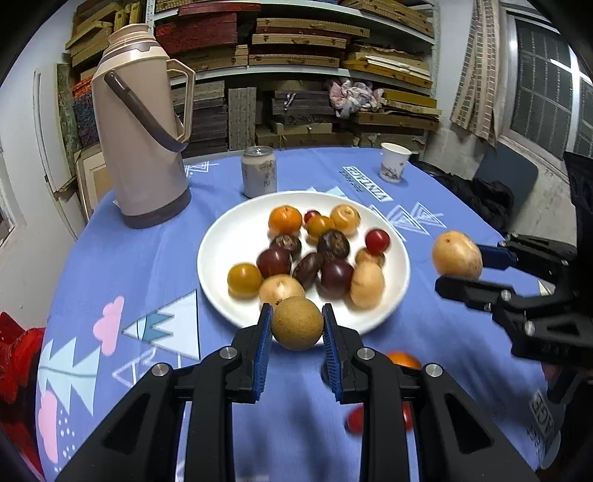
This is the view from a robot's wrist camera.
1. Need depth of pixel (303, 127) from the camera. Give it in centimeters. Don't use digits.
one hundred twenty-three centimetres
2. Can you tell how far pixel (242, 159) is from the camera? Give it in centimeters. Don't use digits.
thirty-seven centimetres
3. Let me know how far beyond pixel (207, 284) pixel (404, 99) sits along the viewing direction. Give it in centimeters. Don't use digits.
ninety-two centimetres
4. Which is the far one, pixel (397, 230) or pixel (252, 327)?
pixel (397, 230)
